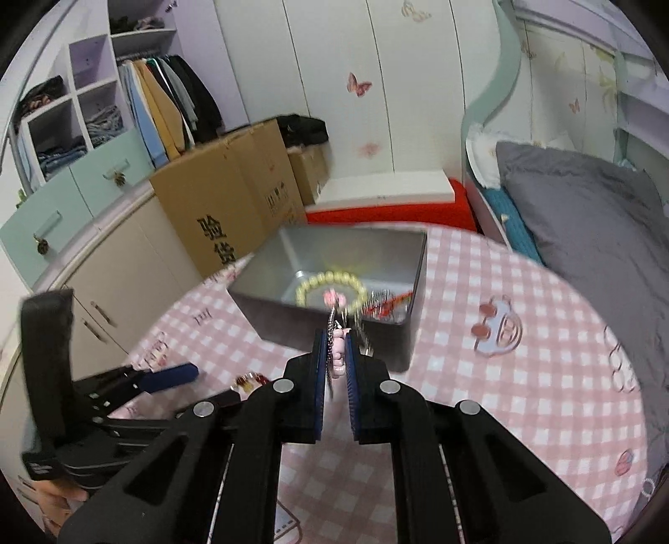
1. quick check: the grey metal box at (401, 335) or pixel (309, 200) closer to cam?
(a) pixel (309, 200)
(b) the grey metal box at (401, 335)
b
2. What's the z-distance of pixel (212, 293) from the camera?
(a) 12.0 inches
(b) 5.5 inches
a
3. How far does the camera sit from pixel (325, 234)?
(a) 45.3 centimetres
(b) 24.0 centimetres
b
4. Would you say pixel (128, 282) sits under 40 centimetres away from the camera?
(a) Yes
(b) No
b
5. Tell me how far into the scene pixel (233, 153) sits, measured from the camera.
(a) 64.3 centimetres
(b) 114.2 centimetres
a
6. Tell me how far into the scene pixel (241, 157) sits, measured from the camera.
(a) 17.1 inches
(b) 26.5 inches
b
